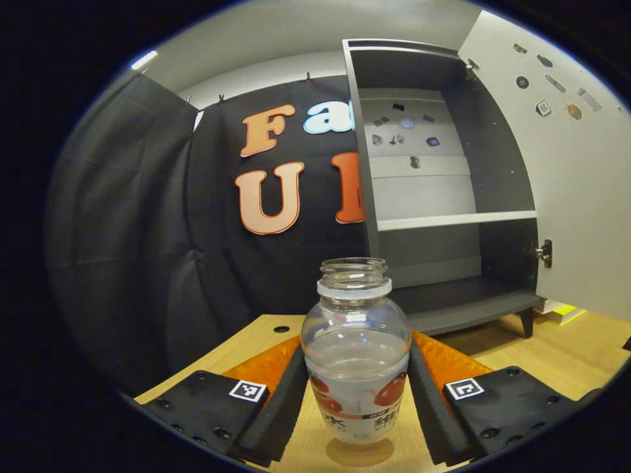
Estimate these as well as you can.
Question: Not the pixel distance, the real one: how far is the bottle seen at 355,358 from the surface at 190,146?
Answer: approx. 1.309 m

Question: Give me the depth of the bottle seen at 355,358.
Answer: approx. 0.084 m

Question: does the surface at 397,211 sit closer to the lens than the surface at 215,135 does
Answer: yes

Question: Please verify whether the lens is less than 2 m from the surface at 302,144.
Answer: yes

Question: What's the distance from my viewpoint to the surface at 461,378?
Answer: approx. 0.058 m

